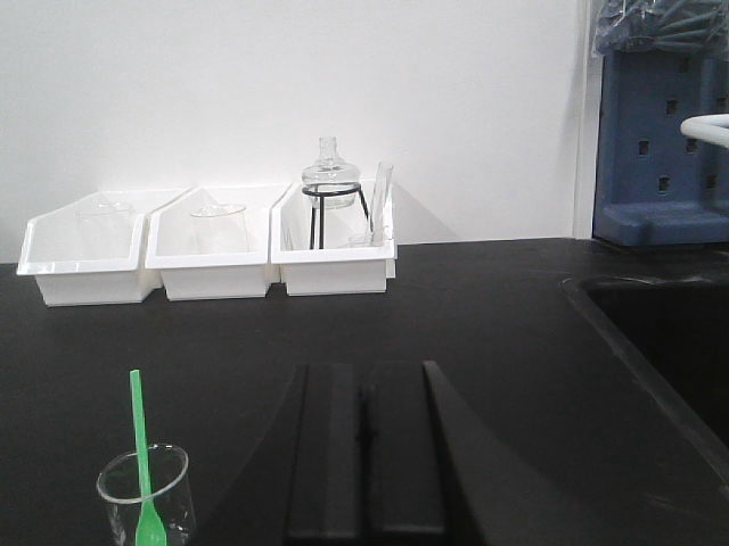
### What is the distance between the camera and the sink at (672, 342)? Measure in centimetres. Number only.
63.0

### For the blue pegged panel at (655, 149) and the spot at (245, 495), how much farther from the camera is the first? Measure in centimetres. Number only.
75.5

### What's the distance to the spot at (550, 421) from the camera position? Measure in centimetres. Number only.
44.3

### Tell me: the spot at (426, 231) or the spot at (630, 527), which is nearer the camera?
spot at (630, 527)

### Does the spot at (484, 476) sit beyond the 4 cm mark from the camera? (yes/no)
Yes

